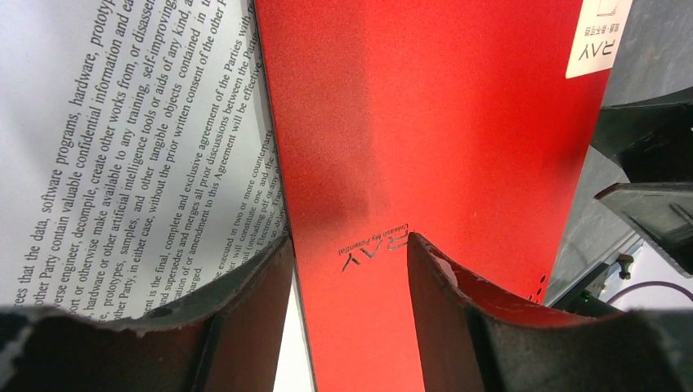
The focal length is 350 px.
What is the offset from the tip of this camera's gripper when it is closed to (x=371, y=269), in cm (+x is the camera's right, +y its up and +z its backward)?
(1.2, -1.9, -3.5)

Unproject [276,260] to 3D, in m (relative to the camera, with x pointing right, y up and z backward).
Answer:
(-0.025, -0.021, -0.117)

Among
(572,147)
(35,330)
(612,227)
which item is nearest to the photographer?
(35,330)

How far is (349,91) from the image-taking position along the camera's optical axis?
13.8 cm

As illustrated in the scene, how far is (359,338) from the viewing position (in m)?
0.20

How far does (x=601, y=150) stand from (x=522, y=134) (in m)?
0.12

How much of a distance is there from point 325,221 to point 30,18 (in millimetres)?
111

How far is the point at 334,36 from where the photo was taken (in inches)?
4.98

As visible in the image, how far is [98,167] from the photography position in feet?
0.33

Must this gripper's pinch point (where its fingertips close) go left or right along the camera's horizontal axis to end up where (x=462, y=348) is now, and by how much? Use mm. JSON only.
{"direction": "right", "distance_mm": 25}

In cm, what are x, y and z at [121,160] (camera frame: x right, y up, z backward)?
(-6.9, 1.1, -10.4)

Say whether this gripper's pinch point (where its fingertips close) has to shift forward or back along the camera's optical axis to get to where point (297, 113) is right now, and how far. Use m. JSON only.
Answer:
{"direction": "back", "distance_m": 0.020}

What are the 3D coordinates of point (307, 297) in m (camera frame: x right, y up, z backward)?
(-0.021, -0.048, -0.167)

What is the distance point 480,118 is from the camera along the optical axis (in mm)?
189

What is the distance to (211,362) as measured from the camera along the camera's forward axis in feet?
0.21

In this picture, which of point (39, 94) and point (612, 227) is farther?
point (612, 227)

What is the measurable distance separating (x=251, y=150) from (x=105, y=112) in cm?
4.5

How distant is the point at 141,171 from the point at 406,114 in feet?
0.35

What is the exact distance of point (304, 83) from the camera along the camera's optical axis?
12.7cm

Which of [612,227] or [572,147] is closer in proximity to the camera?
[572,147]

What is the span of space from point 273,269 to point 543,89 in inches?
7.57

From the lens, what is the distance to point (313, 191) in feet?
0.48

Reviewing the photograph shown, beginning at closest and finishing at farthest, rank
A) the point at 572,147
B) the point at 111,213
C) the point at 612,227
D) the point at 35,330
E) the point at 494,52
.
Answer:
the point at 35,330 → the point at 111,213 → the point at 494,52 → the point at 572,147 → the point at 612,227

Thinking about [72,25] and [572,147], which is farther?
[572,147]

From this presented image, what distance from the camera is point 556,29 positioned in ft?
0.65

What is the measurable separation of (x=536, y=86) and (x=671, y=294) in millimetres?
671

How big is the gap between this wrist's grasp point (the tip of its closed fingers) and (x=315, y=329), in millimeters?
58
